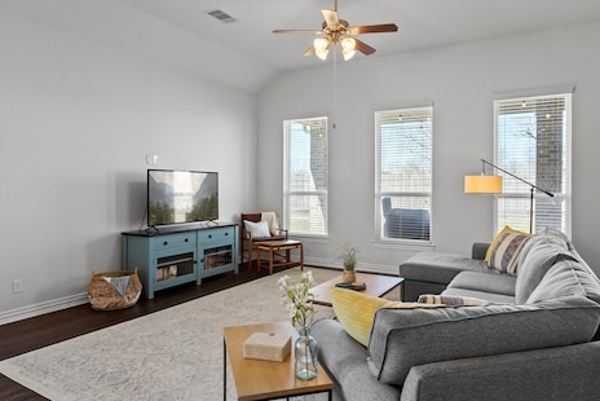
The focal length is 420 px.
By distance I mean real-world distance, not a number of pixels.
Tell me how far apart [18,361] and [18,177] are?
1.79 meters

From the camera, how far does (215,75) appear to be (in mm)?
6161

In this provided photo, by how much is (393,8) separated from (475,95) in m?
1.68

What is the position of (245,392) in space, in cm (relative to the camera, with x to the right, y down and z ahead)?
(-19, 69, 152)

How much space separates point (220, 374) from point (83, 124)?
320 centimetres

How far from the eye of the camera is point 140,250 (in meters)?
4.84

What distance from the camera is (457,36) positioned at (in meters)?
5.13

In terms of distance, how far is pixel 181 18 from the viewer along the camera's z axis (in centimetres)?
478

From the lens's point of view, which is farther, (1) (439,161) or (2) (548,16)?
(1) (439,161)

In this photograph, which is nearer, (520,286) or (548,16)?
(520,286)

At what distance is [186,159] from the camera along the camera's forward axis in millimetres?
5822

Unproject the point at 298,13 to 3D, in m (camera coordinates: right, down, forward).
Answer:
(-0.01, -1.99, 4.51)

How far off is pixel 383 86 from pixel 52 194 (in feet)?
14.0

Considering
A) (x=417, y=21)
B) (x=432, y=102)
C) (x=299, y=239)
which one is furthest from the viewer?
(x=299, y=239)

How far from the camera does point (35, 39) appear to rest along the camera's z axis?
419 cm

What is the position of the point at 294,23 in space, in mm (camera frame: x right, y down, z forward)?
(-58, -1991, 4790)

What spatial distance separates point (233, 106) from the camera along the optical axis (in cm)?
663

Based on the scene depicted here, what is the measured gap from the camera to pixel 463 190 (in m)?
5.33

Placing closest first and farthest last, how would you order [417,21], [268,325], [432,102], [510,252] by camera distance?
[268,325], [510,252], [417,21], [432,102]

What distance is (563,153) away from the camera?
4.79 meters

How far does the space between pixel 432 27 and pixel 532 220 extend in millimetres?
2518

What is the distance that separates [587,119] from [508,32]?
1369 mm

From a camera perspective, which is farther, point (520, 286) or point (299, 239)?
point (299, 239)
